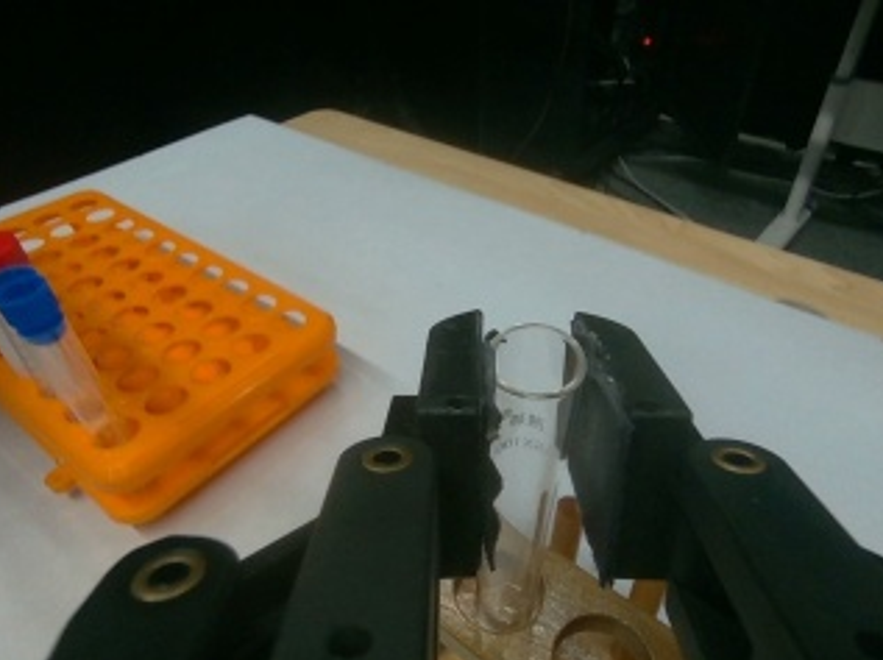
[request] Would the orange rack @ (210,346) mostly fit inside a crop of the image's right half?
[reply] no
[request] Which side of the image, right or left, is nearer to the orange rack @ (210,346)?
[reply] left
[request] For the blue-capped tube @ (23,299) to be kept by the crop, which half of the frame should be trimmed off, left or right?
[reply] right
